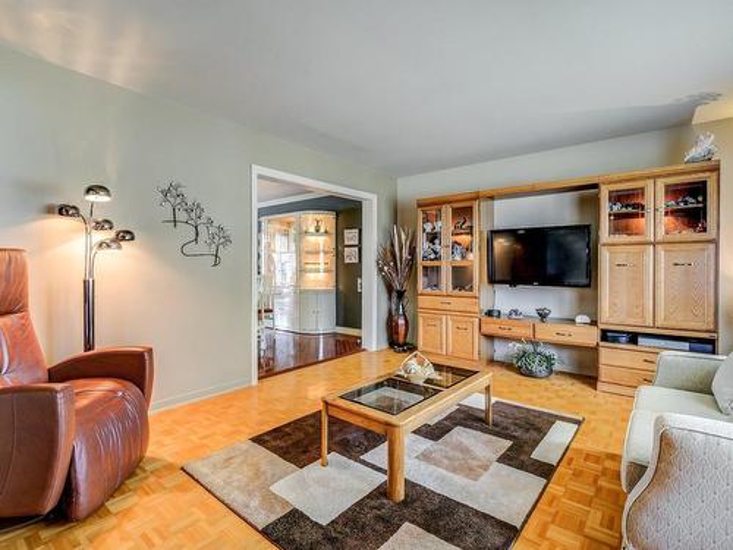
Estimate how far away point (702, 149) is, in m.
3.24
